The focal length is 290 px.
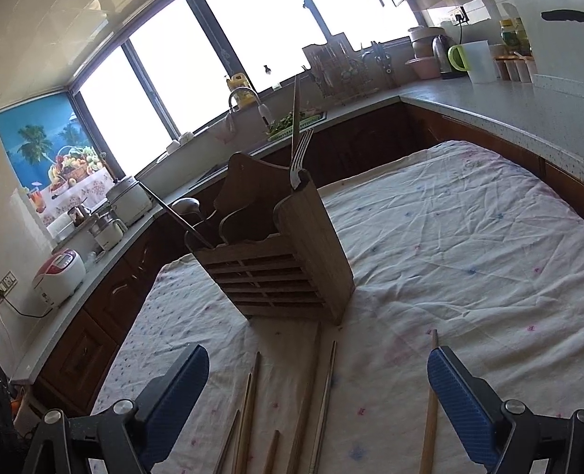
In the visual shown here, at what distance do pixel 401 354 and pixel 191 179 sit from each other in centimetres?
198.4

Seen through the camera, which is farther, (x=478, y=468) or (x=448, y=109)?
(x=448, y=109)

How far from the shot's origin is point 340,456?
162mm

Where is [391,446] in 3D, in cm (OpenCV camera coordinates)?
(6.7, 14.4, 15.1)

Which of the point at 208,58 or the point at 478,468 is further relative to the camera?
the point at 208,58

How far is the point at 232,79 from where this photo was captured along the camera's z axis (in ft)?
5.369

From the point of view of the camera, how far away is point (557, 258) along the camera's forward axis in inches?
7.38

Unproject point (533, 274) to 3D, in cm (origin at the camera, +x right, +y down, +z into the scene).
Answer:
(22.2, 2.8, 19.5)

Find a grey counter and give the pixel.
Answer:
(543, 110)

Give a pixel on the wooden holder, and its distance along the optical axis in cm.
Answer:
(282, 250), 24.6 cm

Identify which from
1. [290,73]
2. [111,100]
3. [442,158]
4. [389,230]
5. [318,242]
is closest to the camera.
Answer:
[318,242]

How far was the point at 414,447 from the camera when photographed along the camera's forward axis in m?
0.142

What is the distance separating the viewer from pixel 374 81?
138.2 centimetres

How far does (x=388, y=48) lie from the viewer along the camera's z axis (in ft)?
4.344

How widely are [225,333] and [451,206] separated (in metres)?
0.348

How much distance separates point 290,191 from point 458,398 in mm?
237

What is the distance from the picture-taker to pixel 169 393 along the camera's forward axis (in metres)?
0.076

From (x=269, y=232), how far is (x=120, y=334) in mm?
1123

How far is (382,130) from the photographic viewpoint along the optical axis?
1161 mm
